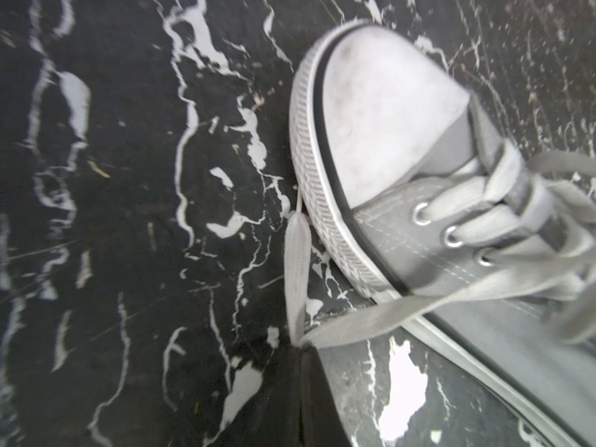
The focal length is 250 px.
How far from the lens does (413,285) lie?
94 mm

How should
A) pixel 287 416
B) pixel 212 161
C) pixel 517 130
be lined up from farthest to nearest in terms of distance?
pixel 517 130 → pixel 212 161 → pixel 287 416

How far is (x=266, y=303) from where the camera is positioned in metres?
0.107

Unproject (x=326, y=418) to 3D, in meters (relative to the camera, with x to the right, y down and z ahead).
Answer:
(0.007, 0.046, 0.063)

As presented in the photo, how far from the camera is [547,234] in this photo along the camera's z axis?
8.9 cm

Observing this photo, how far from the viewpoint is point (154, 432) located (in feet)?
0.303

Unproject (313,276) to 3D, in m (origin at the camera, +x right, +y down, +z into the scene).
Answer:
(0.007, 0.022, 0.113)

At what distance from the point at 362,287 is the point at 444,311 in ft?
0.104

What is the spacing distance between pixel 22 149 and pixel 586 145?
1.036ft

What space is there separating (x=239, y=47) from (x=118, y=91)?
0.056m

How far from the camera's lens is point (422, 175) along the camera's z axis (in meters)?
0.087

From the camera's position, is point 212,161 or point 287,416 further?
point 212,161

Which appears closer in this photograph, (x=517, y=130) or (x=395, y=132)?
(x=395, y=132)

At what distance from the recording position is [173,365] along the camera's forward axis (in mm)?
96

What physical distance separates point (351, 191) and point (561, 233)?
0.080m

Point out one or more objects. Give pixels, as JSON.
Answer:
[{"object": "lace", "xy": [379, 320]}]

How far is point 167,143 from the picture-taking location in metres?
0.106

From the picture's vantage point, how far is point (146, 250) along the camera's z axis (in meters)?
0.099
